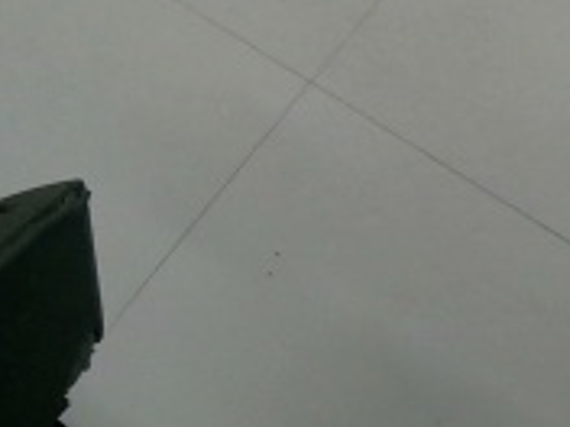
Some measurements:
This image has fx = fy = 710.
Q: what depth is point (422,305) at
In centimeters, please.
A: 17.9 centimeters
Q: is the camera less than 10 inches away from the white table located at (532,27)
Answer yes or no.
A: yes
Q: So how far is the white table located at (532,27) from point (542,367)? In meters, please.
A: 0.099 meters
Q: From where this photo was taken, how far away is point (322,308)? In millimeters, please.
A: 183 millimeters
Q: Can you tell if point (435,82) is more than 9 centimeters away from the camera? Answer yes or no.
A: yes
